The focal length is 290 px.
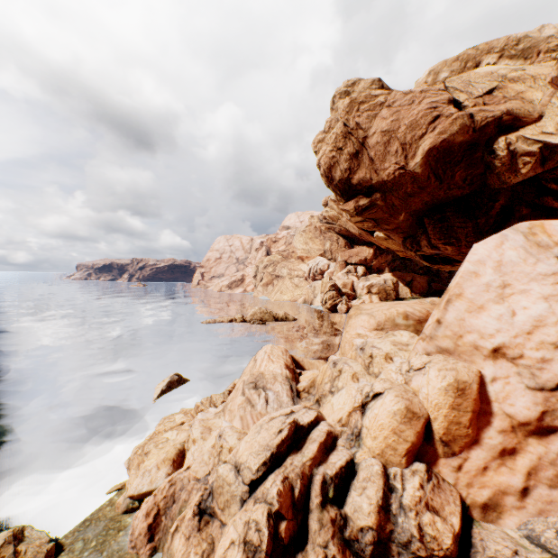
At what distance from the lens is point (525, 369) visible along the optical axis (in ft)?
24.3

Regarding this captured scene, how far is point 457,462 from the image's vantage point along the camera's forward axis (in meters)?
7.40

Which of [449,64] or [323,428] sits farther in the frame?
[449,64]

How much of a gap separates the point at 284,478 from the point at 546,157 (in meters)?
37.8

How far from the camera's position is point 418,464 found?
7.34 metres

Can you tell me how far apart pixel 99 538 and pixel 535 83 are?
47984mm

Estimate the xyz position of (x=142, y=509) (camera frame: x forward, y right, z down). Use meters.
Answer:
(8.83, -4.14, 7.03)

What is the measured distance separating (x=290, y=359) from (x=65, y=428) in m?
14.5

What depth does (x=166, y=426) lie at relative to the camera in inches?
529

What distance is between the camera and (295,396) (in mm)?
10579

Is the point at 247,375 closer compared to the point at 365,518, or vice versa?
the point at 365,518

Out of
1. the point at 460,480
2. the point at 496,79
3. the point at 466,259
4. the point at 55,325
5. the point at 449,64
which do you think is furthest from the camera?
the point at 55,325

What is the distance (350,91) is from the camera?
47.5 meters

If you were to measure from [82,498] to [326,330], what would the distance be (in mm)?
37609

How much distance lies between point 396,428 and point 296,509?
3.09 metres

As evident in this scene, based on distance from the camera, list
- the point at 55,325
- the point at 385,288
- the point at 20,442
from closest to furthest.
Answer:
the point at 20,442 < the point at 55,325 < the point at 385,288

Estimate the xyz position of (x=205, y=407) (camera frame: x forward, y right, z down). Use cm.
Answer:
(1307, -329, 579)

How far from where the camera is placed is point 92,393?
21488 millimetres

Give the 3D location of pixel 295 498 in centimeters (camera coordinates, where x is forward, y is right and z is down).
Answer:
(666, 38, 508)

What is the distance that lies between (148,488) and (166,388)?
12610 millimetres

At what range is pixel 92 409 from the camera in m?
19.0

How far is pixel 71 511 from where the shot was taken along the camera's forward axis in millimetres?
11110

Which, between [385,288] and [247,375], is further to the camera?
[385,288]
